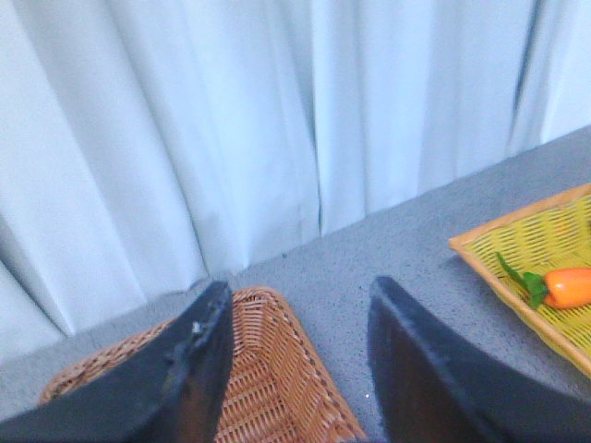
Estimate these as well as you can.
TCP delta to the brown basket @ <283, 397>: left: 0.8 cm, down: 24.9 cm and forward: 24.1 cm
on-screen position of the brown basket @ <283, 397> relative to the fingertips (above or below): below
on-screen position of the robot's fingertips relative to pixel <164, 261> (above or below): below
